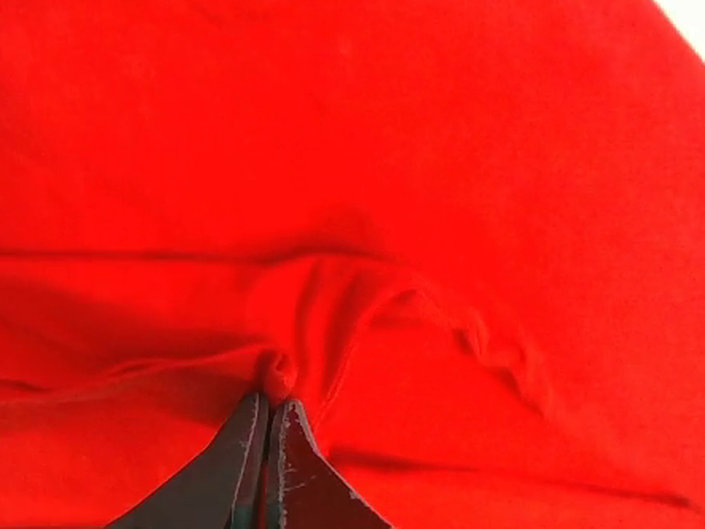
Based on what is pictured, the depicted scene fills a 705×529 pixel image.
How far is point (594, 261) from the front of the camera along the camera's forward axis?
20.6 centimetres

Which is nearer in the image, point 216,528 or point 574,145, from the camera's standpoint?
point 216,528

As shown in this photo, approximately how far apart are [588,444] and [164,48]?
0.626ft

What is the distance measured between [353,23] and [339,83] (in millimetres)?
15

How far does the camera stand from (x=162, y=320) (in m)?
0.154

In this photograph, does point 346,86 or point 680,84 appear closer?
point 346,86

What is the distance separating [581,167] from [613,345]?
2.66 inches

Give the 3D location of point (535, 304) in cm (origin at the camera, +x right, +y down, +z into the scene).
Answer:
(5.8, 1.3, 20.3)

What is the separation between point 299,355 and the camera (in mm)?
172

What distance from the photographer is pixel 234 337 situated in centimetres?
16.2

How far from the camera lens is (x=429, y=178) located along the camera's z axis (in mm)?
175

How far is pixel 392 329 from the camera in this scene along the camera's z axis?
0.614 feet

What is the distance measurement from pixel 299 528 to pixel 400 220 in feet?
0.372

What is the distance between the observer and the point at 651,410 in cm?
23.6

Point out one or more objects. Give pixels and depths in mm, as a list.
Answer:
- red t-shirt (264, 115): 156 mm

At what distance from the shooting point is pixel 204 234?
15.6cm

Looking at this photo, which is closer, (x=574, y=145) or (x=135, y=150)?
(x=135, y=150)

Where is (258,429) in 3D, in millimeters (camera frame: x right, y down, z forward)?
(-18, 32, 116)
